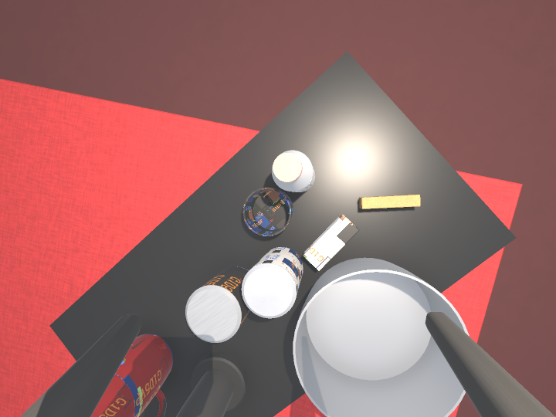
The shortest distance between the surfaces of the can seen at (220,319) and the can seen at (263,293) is 0.012 m.
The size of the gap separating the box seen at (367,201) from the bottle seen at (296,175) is 0.070 m.
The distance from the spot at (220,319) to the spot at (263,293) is 0.070 m.
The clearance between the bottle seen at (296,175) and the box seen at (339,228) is 0.061 m.
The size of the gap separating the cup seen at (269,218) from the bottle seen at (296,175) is 0.008 m.
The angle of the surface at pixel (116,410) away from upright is 3°.
